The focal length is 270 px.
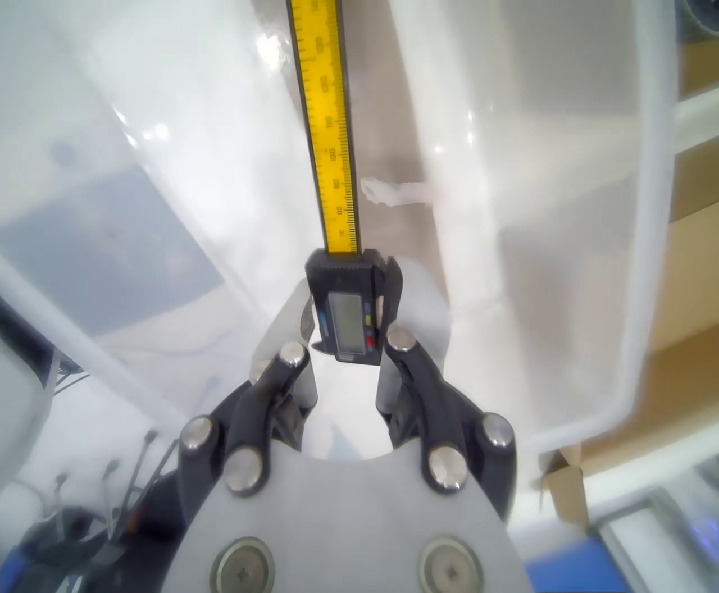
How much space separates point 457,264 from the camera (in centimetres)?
18.6

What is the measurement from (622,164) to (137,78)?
11.08 inches

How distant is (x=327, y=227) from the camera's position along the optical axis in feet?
0.345

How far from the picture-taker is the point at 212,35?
119mm

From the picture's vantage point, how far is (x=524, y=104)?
0.137 m

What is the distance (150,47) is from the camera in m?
0.120

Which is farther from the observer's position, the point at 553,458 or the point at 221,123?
the point at 553,458

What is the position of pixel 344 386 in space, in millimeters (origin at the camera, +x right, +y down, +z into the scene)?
(-7, 91, 246)

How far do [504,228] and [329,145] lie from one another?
13.8cm

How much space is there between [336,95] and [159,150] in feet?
0.398

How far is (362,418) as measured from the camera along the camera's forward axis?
273mm

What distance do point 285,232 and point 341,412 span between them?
189mm

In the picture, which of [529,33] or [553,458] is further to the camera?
[553,458]

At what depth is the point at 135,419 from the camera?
4.488 ft

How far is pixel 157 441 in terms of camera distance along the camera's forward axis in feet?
4.580

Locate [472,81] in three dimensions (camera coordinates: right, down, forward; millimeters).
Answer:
(62, -105, 132)

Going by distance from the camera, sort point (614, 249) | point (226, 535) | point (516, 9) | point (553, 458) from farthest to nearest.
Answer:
point (553, 458) > point (614, 249) > point (516, 9) > point (226, 535)

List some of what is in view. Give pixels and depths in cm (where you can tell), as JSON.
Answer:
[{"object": "digital caliper", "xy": [331, 140], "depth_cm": 8.7}, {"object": "clear plastic bin", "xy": [651, 226]}]
